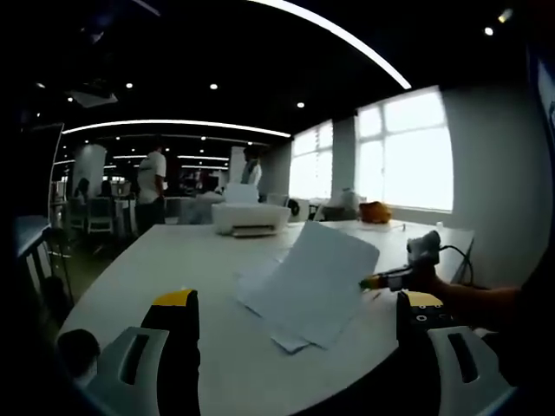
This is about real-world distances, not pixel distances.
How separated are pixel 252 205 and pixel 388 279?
79.6cm

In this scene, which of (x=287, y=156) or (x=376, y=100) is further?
(x=287, y=156)

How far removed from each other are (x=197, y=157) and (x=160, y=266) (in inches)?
243.34

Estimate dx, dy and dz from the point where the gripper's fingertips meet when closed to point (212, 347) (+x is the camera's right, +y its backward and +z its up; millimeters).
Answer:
(-111, -59, -147)

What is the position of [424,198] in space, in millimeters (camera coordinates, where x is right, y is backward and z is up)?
(1757, -1983, 143)

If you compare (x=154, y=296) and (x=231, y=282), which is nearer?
(x=154, y=296)

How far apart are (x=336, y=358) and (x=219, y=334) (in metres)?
0.177

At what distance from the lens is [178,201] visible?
180.3cm

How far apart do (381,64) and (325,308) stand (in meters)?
2.293

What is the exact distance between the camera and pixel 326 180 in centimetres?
380.8

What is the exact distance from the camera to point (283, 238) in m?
0.904

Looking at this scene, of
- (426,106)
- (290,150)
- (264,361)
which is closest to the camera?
(264,361)

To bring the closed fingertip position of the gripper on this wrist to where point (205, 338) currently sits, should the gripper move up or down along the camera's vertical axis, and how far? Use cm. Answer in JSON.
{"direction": "down", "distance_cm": 14.5}

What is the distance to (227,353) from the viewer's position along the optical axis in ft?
0.593

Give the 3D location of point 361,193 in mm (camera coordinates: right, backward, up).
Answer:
(1168, -2981, 258)

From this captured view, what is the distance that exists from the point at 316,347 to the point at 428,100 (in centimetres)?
296.6

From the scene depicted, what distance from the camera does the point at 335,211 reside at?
9.507 feet

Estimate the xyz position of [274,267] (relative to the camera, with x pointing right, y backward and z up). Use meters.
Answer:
(-0.055, -0.525, -0.175)

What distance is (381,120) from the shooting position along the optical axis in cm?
250.7

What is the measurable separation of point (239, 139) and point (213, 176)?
4.879ft

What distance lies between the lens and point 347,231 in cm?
114.9

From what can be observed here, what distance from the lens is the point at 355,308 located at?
30.7 centimetres

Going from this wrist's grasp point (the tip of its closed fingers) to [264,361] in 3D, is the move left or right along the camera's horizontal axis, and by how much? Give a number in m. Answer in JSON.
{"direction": "left", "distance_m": 0.036}

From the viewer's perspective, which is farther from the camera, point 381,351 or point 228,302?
point 228,302

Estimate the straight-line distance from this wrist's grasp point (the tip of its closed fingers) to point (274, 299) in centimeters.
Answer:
25.3

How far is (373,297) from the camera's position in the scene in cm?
34.6

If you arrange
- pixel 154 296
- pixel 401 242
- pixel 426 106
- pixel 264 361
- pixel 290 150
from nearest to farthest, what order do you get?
1. pixel 264 361
2. pixel 154 296
3. pixel 401 242
4. pixel 426 106
5. pixel 290 150
